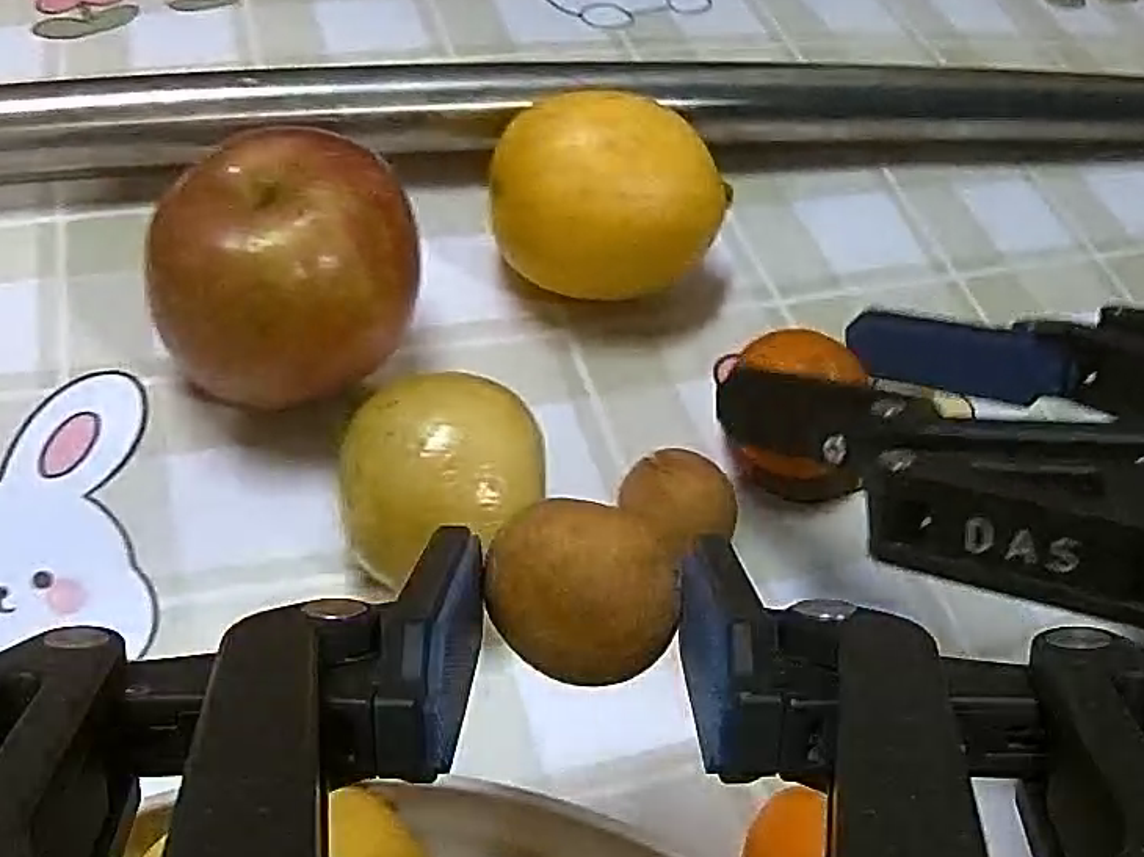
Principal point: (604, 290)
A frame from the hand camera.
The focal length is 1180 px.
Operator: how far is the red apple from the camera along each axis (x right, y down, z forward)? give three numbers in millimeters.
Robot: (-62, -7, 244)
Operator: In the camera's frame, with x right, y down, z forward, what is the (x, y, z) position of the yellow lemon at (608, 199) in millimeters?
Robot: (8, -20, 290)
